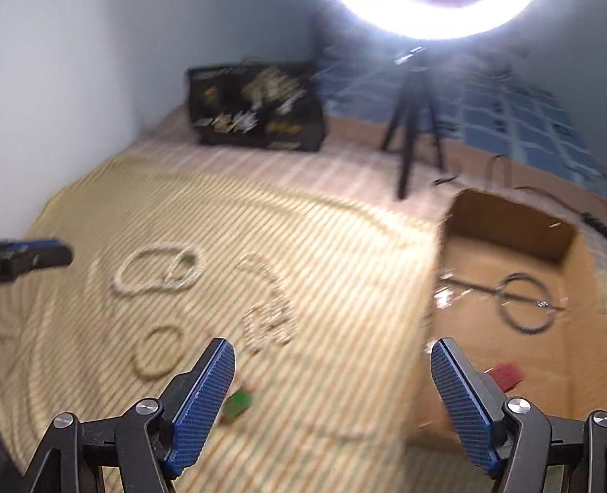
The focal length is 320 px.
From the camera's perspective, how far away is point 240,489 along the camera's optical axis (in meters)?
0.18

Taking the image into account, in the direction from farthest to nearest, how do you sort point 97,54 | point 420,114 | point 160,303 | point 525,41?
point 525,41
point 97,54
point 420,114
point 160,303

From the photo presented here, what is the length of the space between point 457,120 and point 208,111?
543 mm

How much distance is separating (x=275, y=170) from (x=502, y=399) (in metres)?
0.43

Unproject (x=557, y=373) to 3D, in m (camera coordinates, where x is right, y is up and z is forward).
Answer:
(0.234, -0.118, 0.209)

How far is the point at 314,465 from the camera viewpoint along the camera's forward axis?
0.637ft

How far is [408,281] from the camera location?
1.003ft

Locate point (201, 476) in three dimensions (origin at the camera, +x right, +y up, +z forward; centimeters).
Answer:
(-8.3, -17.4, 18.9)

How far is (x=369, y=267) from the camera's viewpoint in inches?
12.69

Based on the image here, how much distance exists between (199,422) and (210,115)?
51.3 cm

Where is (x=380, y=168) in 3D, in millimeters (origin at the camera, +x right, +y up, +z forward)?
(113, 117, 458)

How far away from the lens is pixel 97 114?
1.587 feet

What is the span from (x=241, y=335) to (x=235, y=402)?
2.51 inches

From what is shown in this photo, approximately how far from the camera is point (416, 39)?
12.15 inches

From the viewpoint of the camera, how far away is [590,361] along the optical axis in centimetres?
18.2

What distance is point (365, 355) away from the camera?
0.833 feet

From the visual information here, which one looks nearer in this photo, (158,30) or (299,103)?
(299,103)

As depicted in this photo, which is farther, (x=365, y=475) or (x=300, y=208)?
(x=300, y=208)

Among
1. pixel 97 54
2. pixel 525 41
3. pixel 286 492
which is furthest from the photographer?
pixel 525 41

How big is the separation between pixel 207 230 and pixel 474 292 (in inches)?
12.17

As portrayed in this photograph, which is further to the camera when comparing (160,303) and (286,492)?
(160,303)

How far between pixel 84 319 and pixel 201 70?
0.41 metres

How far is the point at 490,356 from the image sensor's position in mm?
234
